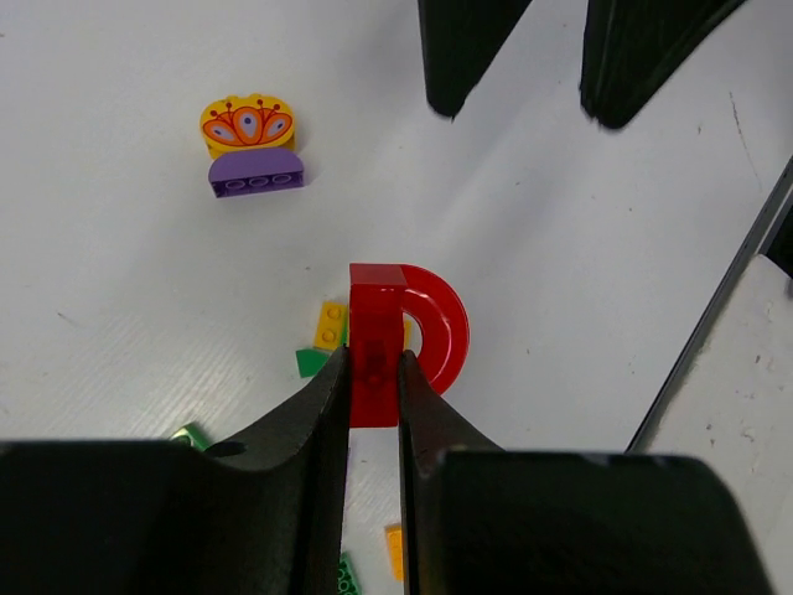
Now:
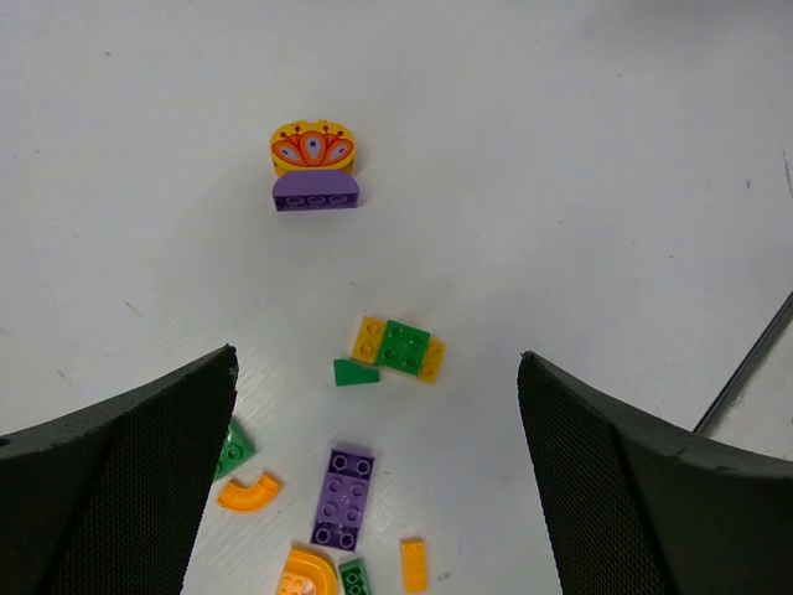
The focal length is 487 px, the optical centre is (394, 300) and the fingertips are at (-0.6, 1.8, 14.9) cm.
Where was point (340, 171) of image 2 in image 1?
[280, 148]
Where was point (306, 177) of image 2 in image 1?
[244, 158]
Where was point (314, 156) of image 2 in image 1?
[250, 134]
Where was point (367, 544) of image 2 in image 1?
[351, 537]
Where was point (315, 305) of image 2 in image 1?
[269, 295]
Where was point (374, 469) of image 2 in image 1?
[350, 459]
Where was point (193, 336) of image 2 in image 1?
[141, 341]
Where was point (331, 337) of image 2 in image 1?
[290, 327]
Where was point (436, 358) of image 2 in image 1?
[402, 339]
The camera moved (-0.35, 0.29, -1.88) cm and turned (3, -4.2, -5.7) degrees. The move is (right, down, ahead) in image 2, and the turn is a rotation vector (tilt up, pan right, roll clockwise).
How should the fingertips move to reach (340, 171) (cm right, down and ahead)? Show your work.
Match in image 1: (280, 148)
Lens distortion: small
Corrected for the turn = (280, 148) rotated by (-3, 4.2, 5.7) degrees = (332, 169)
Shift in x = 332 - 340 = -8 px, too small to triangulate
Estimated depth: about 36.0 cm
Right of the camera = (x - centre x) * depth / focal length = (340 - 394) * 36.0 / 487 = -4.0 cm
Down from the camera = (y - centre y) * depth / focal length = (171 - 300) * 36.0 / 487 = -9.5 cm
From the fingertips = (right, down, depth) - fingertips = (-4.0, -9.5, 36.0) - (-0.6, 1.8, 14.9) = (-3.4, -11.3, 21.1) cm
Between the fingers? no
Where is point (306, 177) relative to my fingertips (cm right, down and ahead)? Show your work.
Match in image 1: (244, 158)
Lens distortion: small
Corrected for the turn = (244, 158) rotated by (-3, 4.2, 5.7) degrees = (297, 176)
Shift in x = 297 - 306 = -9 px, too small to triangulate
Estimated depth: about 35.5 cm
Right of the camera = (x - centre x) * depth / focal length = (306 - 394) * 35.5 / 487 = -6.4 cm
Down from the camera = (y - centre y) * depth / focal length = (177 - 300) * 35.5 / 487 = -9.0 cm
From the fingertips = (right, down, depth) - fingertips = (-6.4, -9.0, 35.5) - (-0.6, 1.8, 14.9) = (-5.8, -10.8, 20.6) cm
Between the fingers? no
